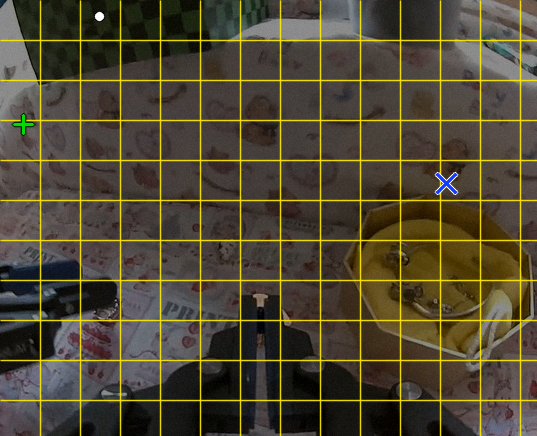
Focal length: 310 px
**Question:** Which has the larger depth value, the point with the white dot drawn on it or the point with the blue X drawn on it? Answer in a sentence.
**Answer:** Of the point with the white dot drawn on it and the point with the blue X drawn on it, the more remote from the camera is the point with the blue X drawn on it.

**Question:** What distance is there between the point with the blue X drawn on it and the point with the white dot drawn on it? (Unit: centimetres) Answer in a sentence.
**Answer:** The estimated distance from the point with the white dot drawn on it to the point with the blue X drawn on it is 25.9 centimetres.

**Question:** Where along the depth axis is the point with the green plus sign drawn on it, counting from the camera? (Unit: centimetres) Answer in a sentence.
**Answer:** The point with the green plus sign drawn on it appears at a camera distance of 26.3 centimetres.

